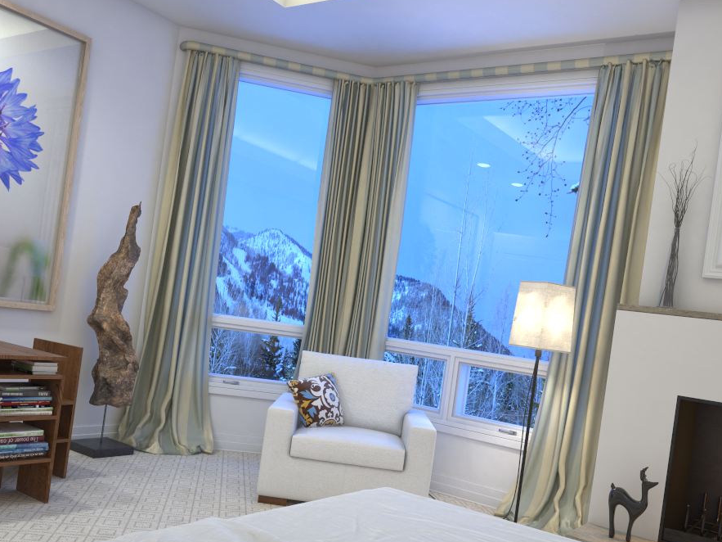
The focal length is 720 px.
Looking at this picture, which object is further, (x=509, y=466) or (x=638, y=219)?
(x=509, y=466)

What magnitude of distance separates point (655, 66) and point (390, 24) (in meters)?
1.37

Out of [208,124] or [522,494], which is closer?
[522,494]

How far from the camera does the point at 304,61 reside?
4.59 meters

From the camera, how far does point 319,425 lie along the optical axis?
3.54 meters

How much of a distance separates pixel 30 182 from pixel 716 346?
3.31m

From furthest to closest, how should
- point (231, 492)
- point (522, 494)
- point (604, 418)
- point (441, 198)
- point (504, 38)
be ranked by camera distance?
point (441, 198) > point (504, 38) > point (522, 494) > point (231, 492) > point (604, 418)

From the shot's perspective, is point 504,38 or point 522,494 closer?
point 522,494

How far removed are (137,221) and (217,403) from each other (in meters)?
1.19

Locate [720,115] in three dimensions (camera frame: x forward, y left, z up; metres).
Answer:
(3.11, -1.52, 0.66)

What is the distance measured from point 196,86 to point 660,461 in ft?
10.7

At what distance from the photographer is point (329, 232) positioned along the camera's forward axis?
4567 mm

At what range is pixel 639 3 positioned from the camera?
336 centimetres

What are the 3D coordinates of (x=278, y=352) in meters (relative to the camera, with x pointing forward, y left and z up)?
(4.51, 0.52, -0.51)

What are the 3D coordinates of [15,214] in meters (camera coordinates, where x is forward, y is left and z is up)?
(3.67, 1.73, 0.28)

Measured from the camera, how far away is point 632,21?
3.55 metres

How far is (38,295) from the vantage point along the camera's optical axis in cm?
379

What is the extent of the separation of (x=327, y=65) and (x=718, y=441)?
3080mm

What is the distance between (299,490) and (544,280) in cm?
172

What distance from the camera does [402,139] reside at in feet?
14.5

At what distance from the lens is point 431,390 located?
4169 millimetres

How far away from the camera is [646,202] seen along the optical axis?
3.55 metres

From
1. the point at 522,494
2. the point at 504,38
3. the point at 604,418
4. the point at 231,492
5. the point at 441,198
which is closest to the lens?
the point at 604,418
